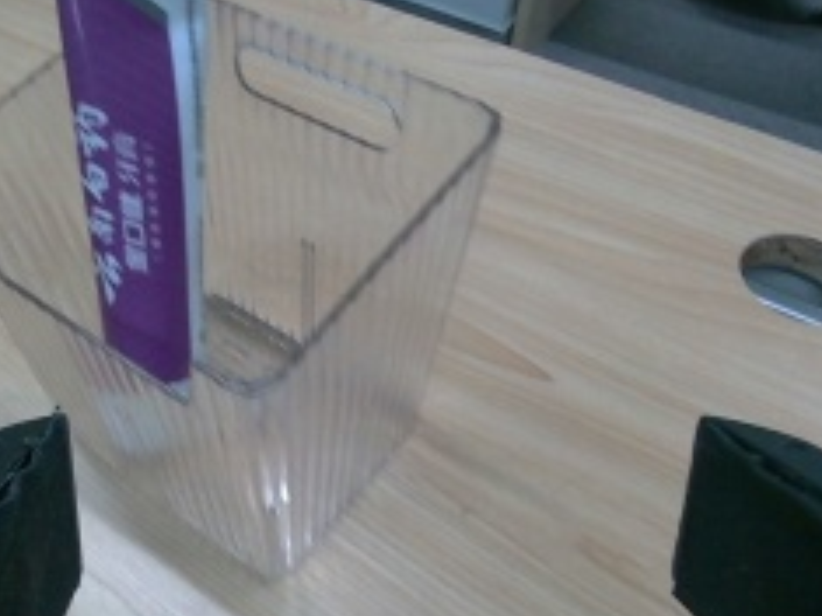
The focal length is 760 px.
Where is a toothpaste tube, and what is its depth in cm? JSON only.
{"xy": [131, 26], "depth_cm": 19.0}
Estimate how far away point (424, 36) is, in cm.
40.6
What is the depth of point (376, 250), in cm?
22.2
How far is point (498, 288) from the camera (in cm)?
29.8
